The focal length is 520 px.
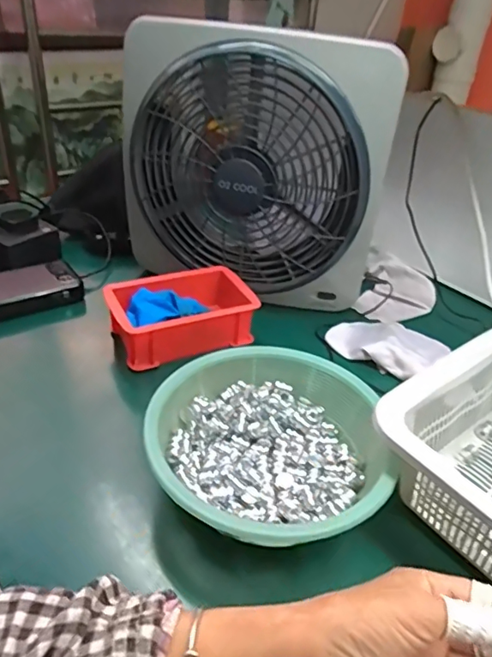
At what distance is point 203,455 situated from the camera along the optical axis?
415mm

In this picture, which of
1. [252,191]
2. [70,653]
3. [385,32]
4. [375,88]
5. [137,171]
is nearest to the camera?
[70,653]

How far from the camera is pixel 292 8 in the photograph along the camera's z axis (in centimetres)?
204.6

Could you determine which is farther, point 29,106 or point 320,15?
point 320,15

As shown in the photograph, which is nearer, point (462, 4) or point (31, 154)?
point (31, 154)

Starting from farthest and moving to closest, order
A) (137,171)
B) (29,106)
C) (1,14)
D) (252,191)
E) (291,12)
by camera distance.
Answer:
(291,12) > (29,106) > (1,14) > (137,171) > (252,191)

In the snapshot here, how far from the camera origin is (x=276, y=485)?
0.403 metres

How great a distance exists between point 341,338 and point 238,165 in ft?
0.730

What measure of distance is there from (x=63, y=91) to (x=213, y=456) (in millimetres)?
1629

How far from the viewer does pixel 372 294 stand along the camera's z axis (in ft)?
2.249

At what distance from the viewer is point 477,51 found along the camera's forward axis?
2238 millimetres

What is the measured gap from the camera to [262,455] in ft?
1.408

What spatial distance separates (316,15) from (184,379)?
2178mm

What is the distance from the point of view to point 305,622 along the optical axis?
24.6 cm

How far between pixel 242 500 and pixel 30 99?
1688 mm

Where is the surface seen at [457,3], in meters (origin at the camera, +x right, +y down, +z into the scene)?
(0.907, -1.393, 2.215)

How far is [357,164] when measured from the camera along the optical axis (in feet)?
1.764

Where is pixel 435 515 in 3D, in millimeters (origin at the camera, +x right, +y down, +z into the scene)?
(143, 141, 388)

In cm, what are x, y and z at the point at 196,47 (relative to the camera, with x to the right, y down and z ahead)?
(-5.1, -29.3, 53.8)

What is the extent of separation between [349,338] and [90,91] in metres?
1.581

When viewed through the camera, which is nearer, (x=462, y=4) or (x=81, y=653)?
(x=81, y=653)

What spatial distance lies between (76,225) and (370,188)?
432 millimetres

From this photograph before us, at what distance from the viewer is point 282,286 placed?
0.641m
